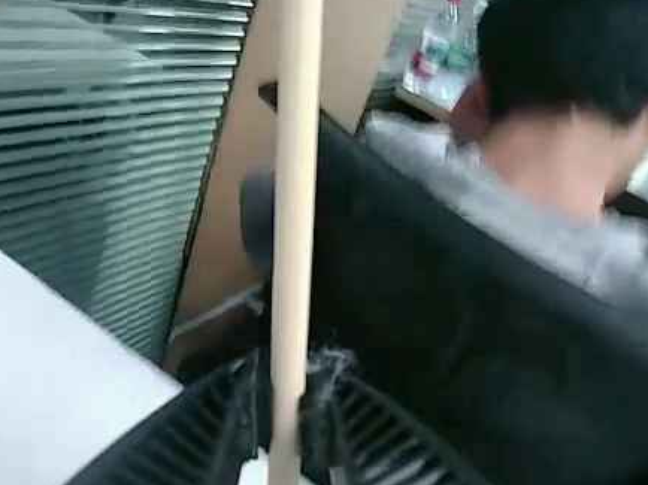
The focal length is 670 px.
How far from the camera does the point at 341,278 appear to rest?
1.827 ft

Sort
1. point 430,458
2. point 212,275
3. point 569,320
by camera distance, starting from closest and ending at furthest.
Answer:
1. point 430,458
2. point 569,320
3. point 212,275

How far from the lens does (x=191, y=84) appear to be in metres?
1.02

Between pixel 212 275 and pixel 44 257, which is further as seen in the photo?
pixel 212 275

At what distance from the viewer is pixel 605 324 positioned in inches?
17.56

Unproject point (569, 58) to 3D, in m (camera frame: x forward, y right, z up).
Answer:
(0.521, 0.187, 0.139)

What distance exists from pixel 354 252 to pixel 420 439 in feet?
1.43

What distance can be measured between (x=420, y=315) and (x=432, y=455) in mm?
429

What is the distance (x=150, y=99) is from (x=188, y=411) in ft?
3.01

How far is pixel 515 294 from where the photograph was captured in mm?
471

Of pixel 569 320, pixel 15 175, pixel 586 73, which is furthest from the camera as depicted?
pixel 15 175

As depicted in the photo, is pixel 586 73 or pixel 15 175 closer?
pixel 586 73

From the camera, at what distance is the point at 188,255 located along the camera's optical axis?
121.8 cm

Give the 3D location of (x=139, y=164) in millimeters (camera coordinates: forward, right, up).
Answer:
(1016, -275, 115)

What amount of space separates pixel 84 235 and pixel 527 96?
687mm

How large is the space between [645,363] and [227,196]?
33.15 inches

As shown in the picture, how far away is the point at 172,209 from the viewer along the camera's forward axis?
112.8 centimetres

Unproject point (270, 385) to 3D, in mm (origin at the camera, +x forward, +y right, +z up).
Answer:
(131, -10, -28)

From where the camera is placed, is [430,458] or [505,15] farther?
[505,15]

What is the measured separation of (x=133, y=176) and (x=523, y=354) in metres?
0.71

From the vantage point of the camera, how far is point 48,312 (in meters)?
0.48

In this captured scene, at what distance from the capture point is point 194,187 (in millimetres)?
1150

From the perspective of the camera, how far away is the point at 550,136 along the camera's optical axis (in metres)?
0.55
